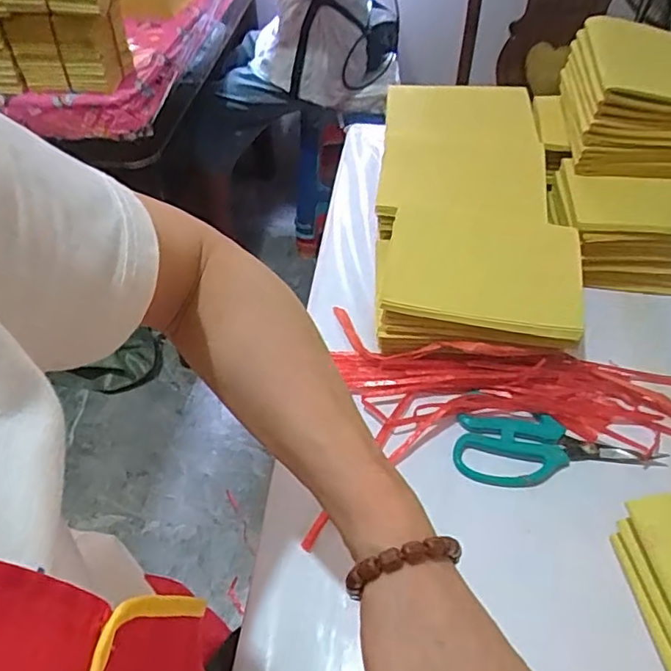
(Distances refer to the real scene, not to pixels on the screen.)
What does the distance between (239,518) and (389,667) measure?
124.4 cm

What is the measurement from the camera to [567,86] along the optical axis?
68.2 cm

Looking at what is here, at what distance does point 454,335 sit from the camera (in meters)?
0.480

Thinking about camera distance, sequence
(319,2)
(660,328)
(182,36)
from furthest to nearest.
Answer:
(319,2)
(182,36)
(660,328)

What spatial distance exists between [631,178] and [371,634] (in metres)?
0.529

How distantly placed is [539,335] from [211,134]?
143.8cm

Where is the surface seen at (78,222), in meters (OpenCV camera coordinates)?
(-0.099, -0.043, 0.221)

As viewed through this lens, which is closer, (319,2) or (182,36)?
(182,36)

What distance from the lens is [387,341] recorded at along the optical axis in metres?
0.495

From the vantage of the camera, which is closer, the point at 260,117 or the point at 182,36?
the point at 182,36

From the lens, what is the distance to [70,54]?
40.09 inches

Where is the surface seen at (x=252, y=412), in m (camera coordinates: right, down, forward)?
(-0.042, 0.040, 0.295)

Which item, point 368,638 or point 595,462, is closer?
point 368,638

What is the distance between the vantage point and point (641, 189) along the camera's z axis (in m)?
0.576

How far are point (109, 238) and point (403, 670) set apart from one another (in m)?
0.201

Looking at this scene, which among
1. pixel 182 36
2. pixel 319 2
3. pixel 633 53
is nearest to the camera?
pixel 633 53

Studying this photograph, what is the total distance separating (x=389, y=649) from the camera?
214 millimetres

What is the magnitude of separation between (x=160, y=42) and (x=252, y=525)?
1.143 metres

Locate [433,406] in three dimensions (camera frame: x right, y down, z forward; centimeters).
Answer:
(7.9, 5.7, 46.9)

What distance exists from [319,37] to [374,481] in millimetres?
1507

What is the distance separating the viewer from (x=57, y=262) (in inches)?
8.31

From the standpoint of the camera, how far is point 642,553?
0.387 metres

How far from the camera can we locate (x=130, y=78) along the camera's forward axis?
1.096 m
